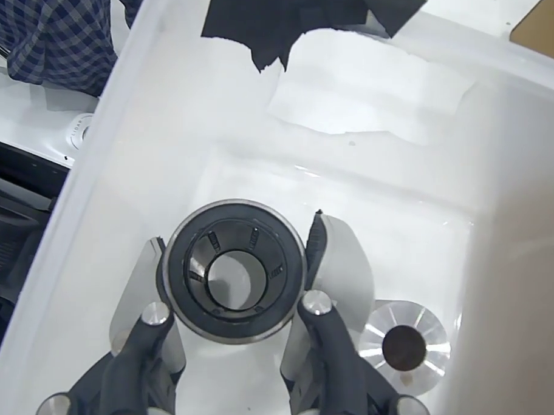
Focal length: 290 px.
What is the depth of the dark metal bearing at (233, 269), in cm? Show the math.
Real size ~ 5.2 cm
Edges: (207, 338), (259, 204)
Size in pixels = sqrt((259 - 207)**2 + (338 - 204)**2) = 144 px
Distance from the camera = focal length * real size / size in pixels = 290 * 5.2 / 144 = 10.5 cm
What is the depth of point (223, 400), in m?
0.156
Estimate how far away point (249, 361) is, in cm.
16.0
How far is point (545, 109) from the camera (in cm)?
9.3
